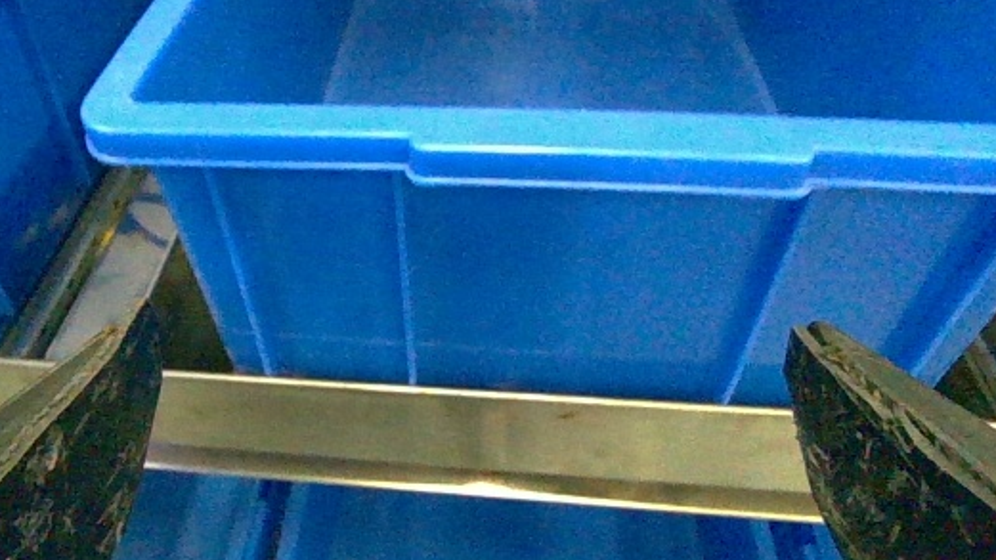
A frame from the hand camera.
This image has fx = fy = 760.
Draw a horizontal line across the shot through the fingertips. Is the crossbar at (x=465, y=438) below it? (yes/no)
yes

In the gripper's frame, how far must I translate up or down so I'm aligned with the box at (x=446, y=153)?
down by 1.7 in

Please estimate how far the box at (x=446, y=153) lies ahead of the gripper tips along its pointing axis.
5.1 in

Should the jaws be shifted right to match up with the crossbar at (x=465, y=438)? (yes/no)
yes

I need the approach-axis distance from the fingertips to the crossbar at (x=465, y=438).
6.1 in

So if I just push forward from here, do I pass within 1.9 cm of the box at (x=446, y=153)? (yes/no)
no

